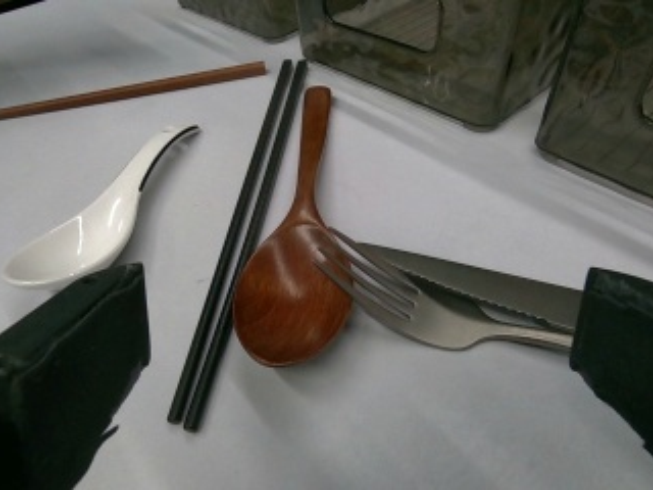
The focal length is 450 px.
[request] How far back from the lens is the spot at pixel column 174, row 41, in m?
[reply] About 0.351 m from the camera.
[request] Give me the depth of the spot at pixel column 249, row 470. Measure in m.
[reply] 0.129 m.
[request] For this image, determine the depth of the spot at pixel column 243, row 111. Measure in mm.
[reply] I'd estimate 267 mm.
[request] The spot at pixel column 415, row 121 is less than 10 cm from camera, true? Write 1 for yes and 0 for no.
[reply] 0
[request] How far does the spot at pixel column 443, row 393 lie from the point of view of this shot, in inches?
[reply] The spot at pixel column 443, row 393 sits about 5.5 in away.
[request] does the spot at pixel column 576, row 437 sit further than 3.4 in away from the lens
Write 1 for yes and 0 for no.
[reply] 1
